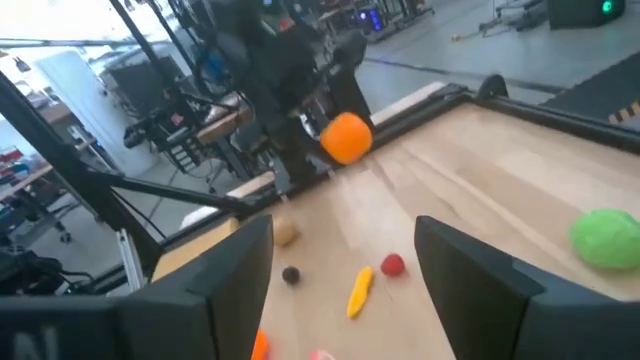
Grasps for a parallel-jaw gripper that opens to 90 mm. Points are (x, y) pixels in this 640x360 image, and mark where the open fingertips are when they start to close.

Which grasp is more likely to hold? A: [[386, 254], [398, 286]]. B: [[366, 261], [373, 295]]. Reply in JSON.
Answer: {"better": "A", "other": "misses"}

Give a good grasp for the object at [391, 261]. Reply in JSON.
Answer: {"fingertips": [[389, 252], [400, 285]]}

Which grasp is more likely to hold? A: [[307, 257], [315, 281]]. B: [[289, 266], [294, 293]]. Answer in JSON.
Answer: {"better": "B", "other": "misses"}

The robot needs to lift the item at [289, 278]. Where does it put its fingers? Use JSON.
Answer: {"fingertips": [[281, 282], [304, 273]]}

